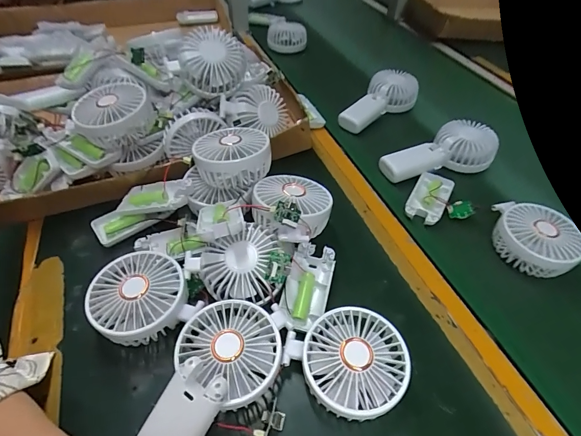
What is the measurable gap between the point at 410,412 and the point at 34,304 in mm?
386

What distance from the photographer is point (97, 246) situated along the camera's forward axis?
1.325 feet

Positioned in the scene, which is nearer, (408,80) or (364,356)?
(364,356)

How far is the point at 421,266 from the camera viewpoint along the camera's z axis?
393mm

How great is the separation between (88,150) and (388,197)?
40.4 centimetres

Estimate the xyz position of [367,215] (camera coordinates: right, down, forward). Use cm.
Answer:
(9.9, -0.3, 44.3)

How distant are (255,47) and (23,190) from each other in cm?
47.4

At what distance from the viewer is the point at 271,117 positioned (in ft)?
1.579

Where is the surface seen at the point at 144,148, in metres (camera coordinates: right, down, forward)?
(-0.196, -0.093, 0.463)

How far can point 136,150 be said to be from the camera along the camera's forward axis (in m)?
0.466

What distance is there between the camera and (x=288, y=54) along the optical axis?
0.789m

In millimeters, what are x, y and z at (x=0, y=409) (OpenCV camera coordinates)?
(-202, 133, 239)

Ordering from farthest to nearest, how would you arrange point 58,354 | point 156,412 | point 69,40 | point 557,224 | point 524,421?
point 69,40 → point 557,224 → point 58,354 → point 524,421 → point 156,412

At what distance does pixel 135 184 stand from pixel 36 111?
20.4cm

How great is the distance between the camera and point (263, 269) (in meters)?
0.331

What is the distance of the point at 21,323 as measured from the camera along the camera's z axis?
1.125 ft

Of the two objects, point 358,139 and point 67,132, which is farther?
point 358,139

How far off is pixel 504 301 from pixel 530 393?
0.586 feet

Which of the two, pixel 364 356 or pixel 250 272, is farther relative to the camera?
pixel 250 272

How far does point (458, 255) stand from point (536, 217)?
100 millimetres

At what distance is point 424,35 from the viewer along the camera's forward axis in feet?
2.918

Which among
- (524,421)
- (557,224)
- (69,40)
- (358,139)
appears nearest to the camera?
(524,421)

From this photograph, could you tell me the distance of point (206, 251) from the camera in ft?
1.129
